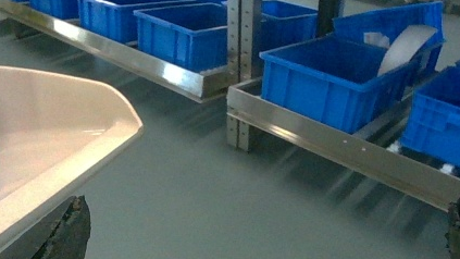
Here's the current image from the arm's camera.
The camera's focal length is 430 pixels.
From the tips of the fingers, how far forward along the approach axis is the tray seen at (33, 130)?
0.177 metres
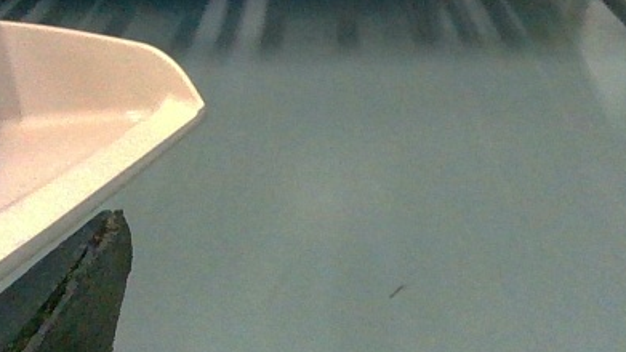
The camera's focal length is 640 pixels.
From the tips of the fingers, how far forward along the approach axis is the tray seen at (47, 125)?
0.163 metres
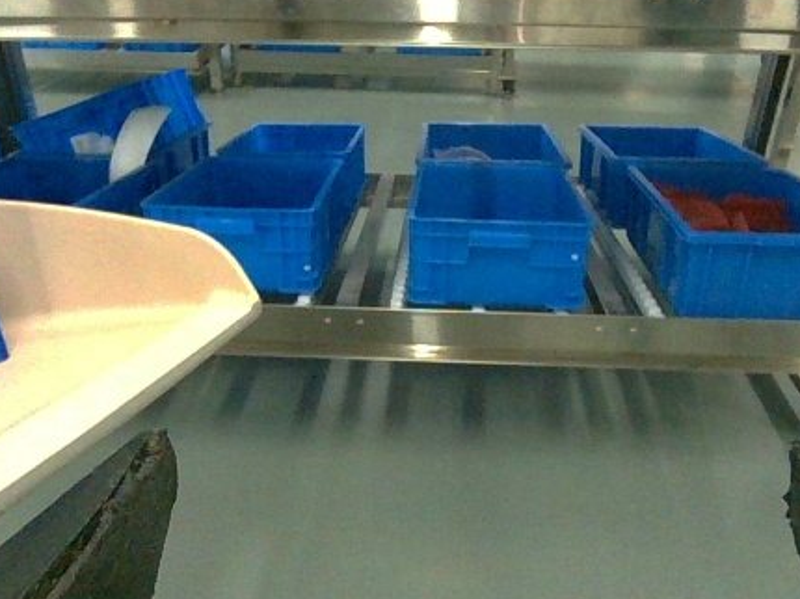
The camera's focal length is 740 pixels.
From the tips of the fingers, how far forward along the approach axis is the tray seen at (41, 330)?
0.168 metres
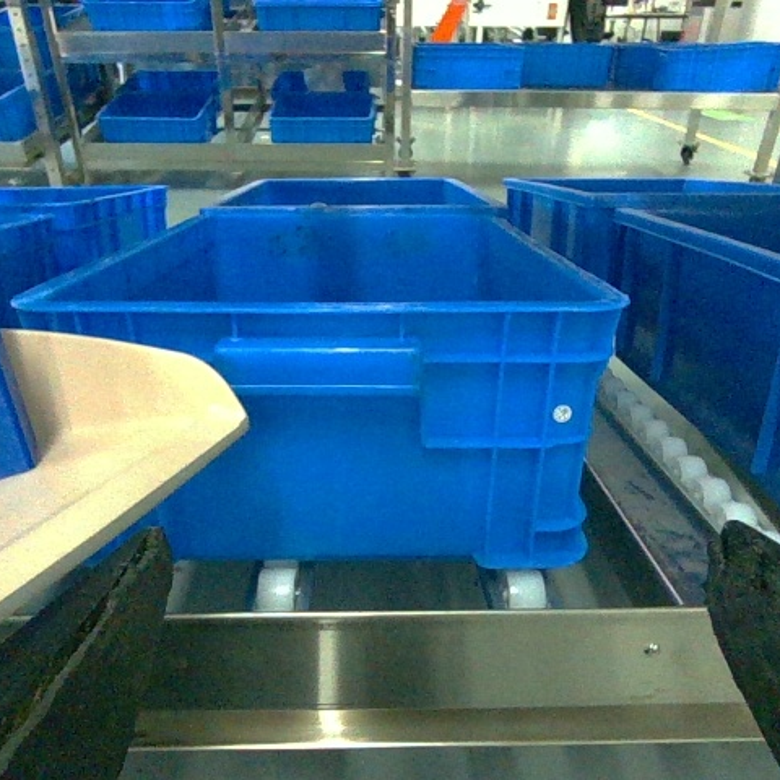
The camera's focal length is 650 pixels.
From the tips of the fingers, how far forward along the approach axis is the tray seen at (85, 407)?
0.190 metres
